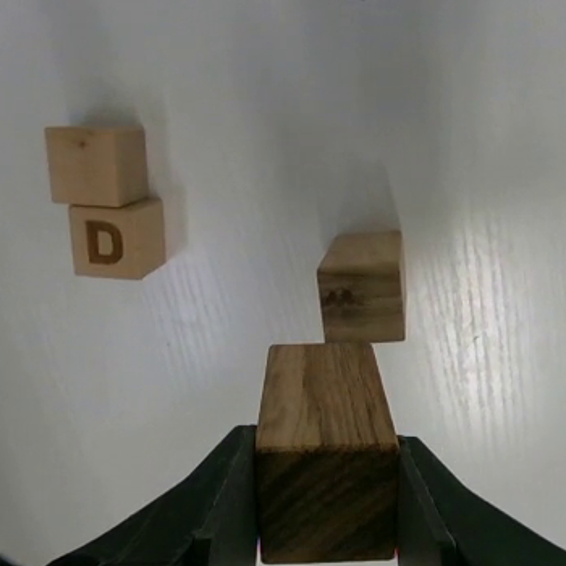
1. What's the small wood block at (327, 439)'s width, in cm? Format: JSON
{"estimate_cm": 2.9}
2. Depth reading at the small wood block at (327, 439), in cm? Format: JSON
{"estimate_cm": 12.9}
